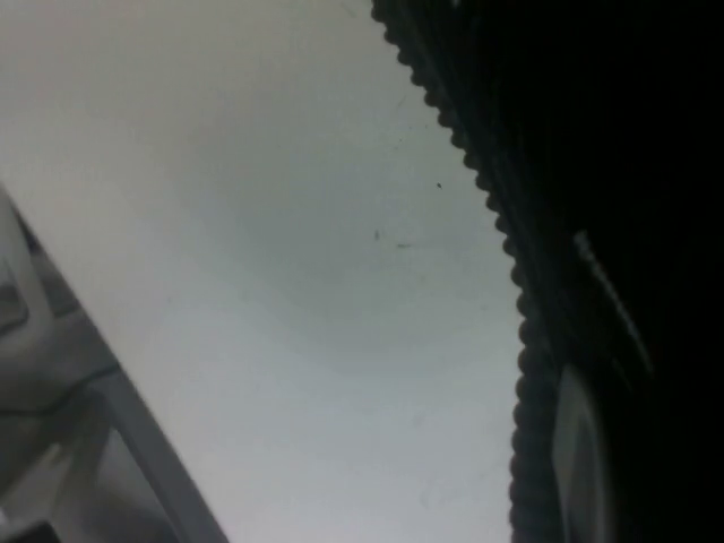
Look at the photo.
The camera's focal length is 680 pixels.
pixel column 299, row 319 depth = 0.286 meters.
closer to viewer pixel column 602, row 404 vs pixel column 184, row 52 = Pixel column 602, row 404.
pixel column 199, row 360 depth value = 0.295 meters.
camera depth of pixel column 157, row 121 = 0.285 meters.
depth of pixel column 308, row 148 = 0.276 meters.
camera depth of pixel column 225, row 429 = 0.296 meters.
